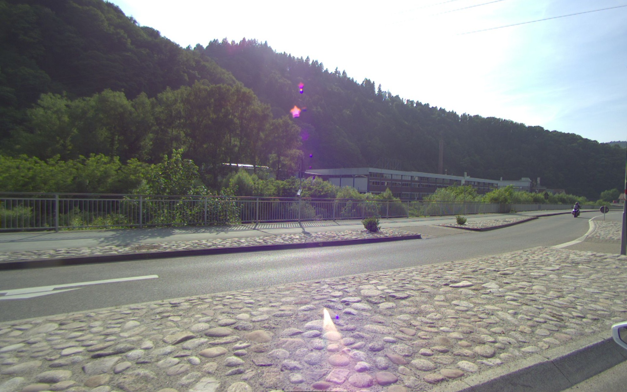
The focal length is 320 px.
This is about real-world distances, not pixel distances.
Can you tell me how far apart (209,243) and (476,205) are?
29.4m

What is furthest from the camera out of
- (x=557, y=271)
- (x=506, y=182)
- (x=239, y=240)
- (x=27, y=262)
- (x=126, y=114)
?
(x=126, y=114)

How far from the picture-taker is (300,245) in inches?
382

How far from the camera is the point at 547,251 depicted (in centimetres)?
792

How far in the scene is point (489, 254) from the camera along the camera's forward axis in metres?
7.67

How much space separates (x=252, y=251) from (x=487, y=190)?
35474 mm

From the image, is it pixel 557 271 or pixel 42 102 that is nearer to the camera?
pixel 557 271

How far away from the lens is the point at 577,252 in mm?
7712

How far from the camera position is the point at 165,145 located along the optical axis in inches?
2817

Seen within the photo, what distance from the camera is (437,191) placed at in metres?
75.3

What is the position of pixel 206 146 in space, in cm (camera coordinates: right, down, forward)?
(-2536, -1150, 7451)

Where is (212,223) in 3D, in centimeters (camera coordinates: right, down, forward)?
(-418, 98, 1301)

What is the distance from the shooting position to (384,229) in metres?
13.2

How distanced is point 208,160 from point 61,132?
81.9 feet

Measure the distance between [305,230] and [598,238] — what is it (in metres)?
11.5

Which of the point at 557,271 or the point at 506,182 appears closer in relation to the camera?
the point at 557,271

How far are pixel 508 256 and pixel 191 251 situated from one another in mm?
7681

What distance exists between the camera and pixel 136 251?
7799 millimetres

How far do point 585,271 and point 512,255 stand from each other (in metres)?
1.84

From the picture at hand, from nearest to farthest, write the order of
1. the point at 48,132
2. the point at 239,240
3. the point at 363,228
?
the point at 239,240, the point at 363,228, the point at 48,132

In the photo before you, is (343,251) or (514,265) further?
(343,251)

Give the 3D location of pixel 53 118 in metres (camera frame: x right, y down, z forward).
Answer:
(-47.65, -13.91, 58.28)

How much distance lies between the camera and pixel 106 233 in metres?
9.71
